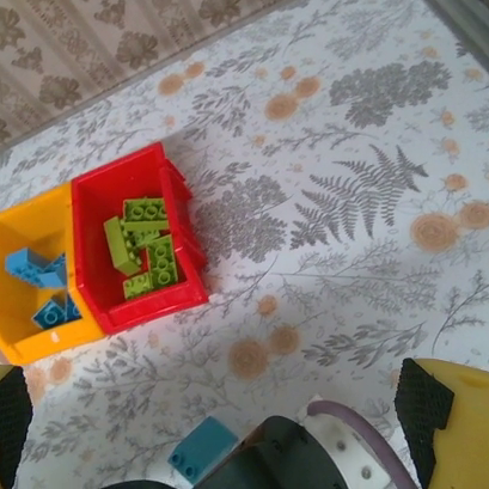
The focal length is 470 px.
If you slide a card upward over the picture from the bottom, which of the lime green lego at 127,262 or the blue lego at 209,444 disappears sooner? -> the blue lego
After a horizontal flip of the image, would the blue lego at 209,444 sit on the right side of the lime green lego at 127,262? -> no
